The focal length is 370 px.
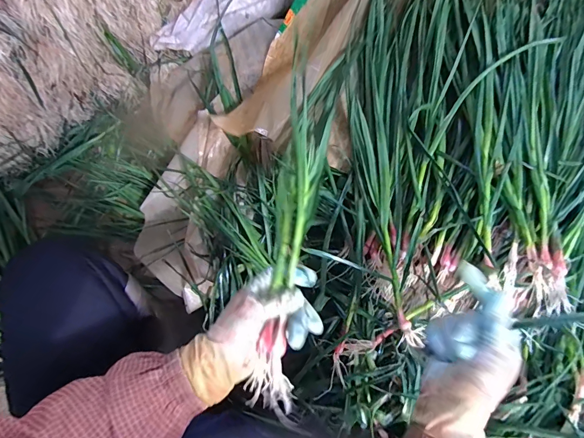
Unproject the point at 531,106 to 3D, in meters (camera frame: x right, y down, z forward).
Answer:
(0.338, -0.159, 0.516)

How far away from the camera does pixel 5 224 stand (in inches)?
30.12

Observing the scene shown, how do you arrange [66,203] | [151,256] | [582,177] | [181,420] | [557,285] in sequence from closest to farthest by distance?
[181,420], [557,285], [582,177], [151,256], [66,203]

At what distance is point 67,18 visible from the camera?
598 mm

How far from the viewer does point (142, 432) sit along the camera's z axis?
0.320 m

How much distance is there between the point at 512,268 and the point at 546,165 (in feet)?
0.519

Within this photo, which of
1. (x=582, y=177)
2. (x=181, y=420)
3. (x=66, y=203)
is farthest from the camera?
(x=66, y=203)

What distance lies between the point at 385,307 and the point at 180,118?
558 millimetres

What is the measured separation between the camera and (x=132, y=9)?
0.646 metres

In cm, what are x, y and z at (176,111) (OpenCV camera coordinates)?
(-24.5, -22.8, 77.5)

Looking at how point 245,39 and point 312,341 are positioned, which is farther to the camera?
point 245,39

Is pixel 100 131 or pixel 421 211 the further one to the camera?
pixel 100 131

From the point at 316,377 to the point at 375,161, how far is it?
0.328m

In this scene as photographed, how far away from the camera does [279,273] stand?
1.332 feet

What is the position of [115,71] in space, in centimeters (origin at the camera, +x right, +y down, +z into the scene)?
(-34.8, -29.0, 71.8)

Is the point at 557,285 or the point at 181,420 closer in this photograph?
the point at 181,420

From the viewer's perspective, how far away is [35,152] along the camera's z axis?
2.419 feet

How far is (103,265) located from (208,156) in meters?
0.330

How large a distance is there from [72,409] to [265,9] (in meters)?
0.776

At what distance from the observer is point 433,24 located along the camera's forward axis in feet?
1.949

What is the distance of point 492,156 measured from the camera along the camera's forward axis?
1.606 ft

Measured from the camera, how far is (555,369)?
43.8 cm

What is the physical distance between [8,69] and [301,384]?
0.713 meters
